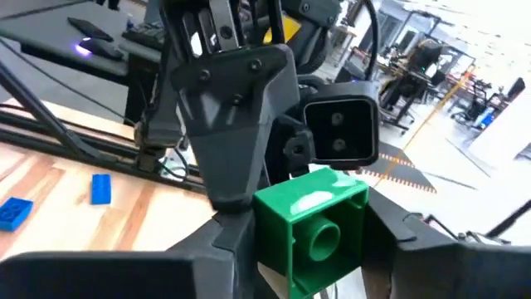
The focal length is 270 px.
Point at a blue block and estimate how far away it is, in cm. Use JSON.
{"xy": [15, 210], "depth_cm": 42.4}
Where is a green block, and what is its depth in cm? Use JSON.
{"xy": [310, 208], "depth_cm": 8.0}
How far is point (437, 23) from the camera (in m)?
4.695
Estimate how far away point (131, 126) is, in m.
0.728
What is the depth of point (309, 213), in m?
0.078
